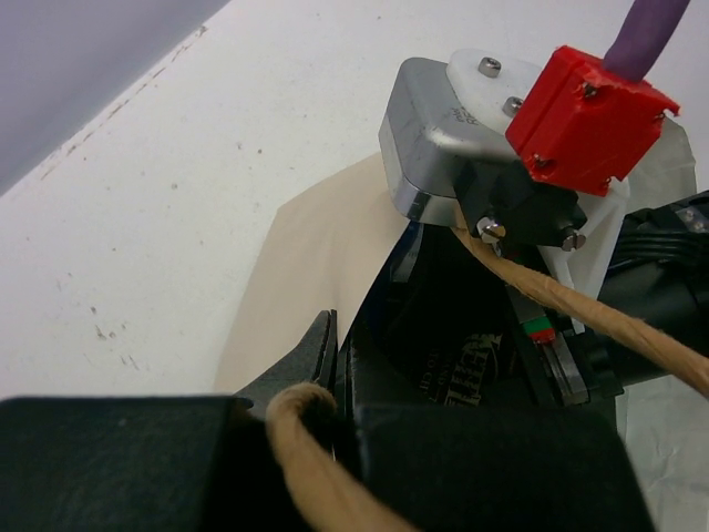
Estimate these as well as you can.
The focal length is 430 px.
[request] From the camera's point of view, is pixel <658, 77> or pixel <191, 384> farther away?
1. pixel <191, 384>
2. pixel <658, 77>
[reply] 2. pixel <658, 77>
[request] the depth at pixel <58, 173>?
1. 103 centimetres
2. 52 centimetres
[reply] 2. 52 centimetres
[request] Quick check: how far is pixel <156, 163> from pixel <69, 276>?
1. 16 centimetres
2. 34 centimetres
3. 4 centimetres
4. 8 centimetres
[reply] 1. 16 centimetres
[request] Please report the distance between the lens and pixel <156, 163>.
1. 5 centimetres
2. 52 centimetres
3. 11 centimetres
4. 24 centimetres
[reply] 2. 52 centimetres
